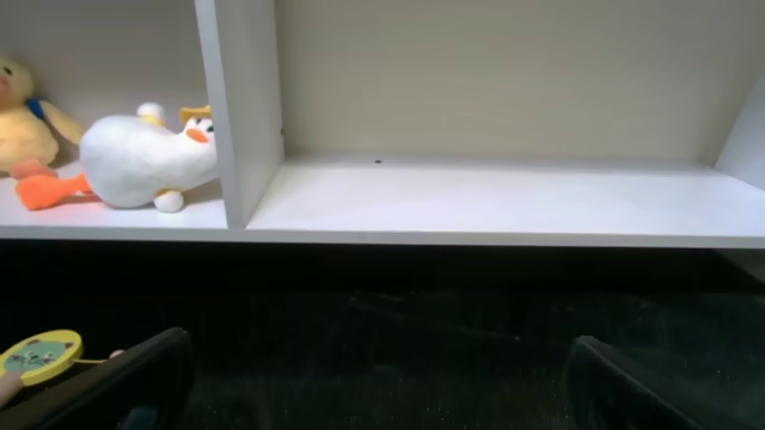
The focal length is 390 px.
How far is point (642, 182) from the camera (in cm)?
42.7
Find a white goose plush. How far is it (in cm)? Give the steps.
Position in the image: (145, 163)
Endpoints: (116, 207), (117, 116)
Size in the image = √((117 - 116)² + (207 - 116)²) = 91 px
Actual size ≈ 7.8 cm
Distance = focal length · actual size / size in the image = 390 · 7.8 / 91 = 33.4 cm
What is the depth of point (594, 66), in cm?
44.3
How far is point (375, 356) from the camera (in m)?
0.320
